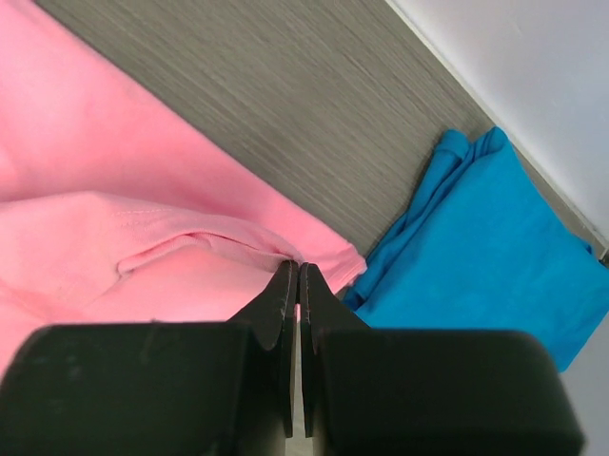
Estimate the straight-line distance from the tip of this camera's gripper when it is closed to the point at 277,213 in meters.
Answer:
0.141

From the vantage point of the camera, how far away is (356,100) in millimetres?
301

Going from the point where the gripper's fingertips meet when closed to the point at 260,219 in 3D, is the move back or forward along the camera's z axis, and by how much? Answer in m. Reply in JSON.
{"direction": "forward", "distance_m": 0.134}

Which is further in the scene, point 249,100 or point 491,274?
point 491,274

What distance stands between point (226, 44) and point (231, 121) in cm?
5.4

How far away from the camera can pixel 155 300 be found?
0.239m

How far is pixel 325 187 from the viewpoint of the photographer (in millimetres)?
299

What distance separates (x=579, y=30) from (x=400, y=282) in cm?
20.5

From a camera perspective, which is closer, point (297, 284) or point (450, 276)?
point (297, 284)

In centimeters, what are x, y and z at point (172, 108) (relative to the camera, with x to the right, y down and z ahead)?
(-9.3, -8.3, 25.8)

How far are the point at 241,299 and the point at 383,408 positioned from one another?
0.728ft

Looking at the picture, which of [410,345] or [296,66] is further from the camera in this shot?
[296,66]

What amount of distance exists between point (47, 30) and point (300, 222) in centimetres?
20.6

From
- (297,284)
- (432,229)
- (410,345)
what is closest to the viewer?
(410,345)

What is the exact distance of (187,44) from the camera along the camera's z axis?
0.845 ft

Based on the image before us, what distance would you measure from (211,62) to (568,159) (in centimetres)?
32.9

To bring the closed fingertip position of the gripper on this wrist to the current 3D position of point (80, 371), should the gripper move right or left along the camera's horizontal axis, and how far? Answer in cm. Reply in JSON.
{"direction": "left", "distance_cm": 1.7}

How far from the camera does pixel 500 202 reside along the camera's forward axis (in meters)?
0.317

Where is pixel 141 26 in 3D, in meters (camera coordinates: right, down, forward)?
(-0.110, -0.135, 0.247)

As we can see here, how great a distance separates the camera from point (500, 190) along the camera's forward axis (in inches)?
12.32

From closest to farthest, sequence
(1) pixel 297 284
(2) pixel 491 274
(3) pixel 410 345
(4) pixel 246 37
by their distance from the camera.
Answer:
1. (3) pixel 410 345
2. (1) pixel 297 284
3. (4) pixel 246 37
4. (2) pixel 491 274

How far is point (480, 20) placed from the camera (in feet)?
0.901

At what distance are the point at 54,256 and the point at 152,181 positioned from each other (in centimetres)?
7.6

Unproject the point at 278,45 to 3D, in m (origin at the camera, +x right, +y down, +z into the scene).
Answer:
(-0.021, -0.137, 0.277)

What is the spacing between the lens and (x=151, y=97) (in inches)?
9.88

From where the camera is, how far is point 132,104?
0.248 meters

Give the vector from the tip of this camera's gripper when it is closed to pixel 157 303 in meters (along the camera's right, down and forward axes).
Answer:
(-0.093, 0.031, 0.091)
